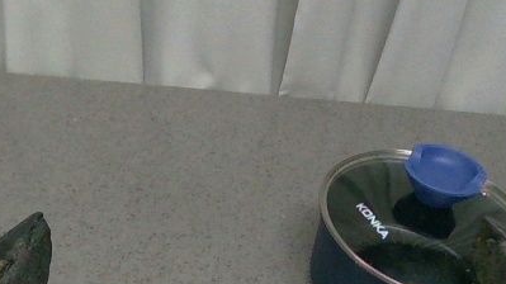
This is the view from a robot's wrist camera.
> the pot at (405, 213) less than 60 cm from the end effector fingertips
(Y/N)
Y
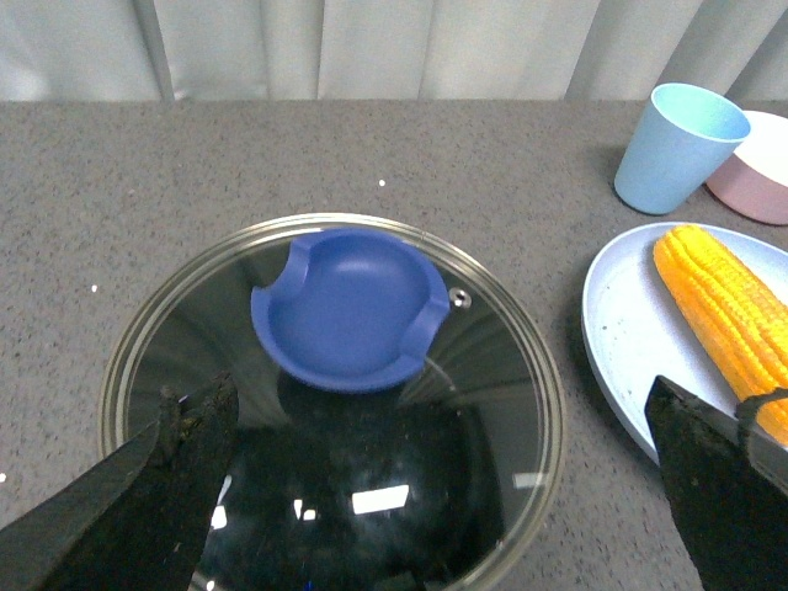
> the corn less than 15 cm from the end effector fingertips
(Y/N)
N
